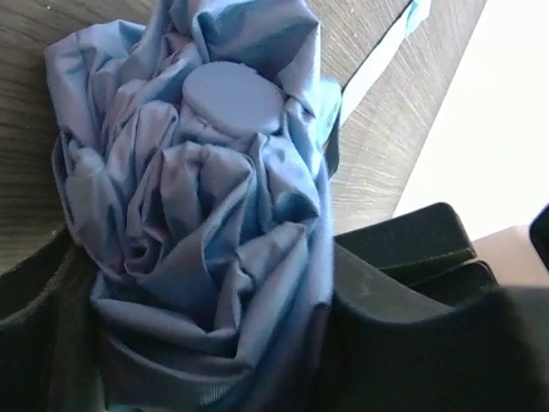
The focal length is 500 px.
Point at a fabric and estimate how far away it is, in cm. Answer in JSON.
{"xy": [191, 177], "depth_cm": 8.7}
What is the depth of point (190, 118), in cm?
9.3
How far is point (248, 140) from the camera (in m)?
0.090
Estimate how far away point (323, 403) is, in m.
0.082
